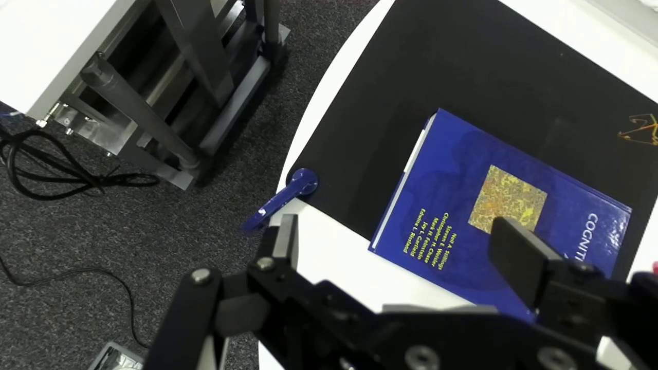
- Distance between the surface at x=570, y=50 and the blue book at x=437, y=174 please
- Approx. 28.8 cm
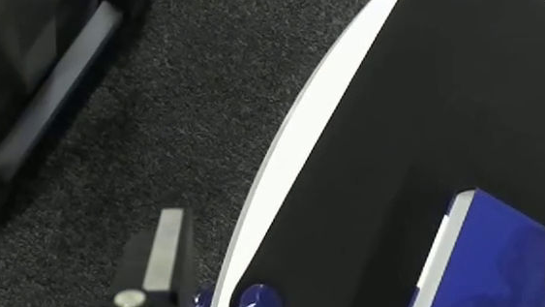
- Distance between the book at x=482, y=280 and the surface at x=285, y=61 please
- Approx. 89.3 cm
